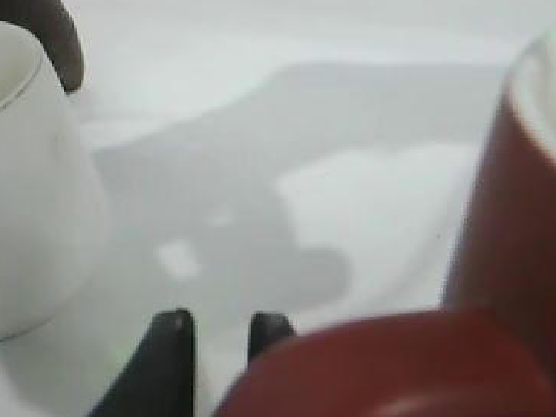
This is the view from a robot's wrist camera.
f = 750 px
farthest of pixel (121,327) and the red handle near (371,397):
pixel (121,327)
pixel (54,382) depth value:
249 mm
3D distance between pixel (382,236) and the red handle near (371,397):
220 mm
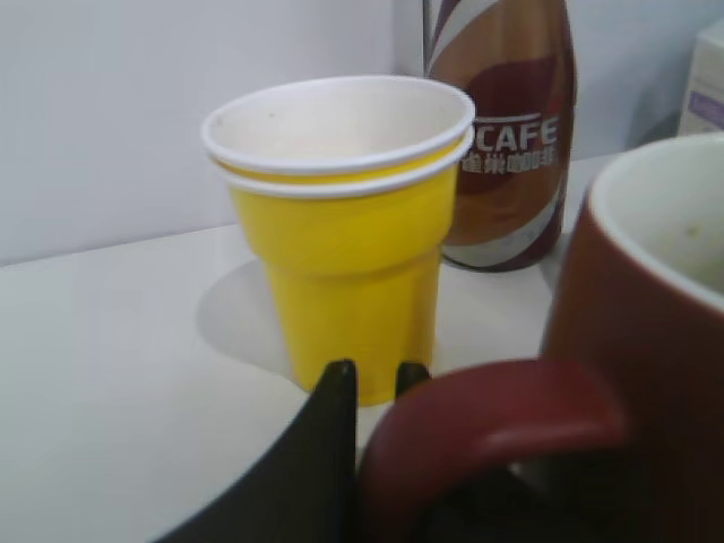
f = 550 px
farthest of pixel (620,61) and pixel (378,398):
pixel (620,61)
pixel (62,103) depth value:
235 mm
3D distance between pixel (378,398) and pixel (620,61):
233 mm
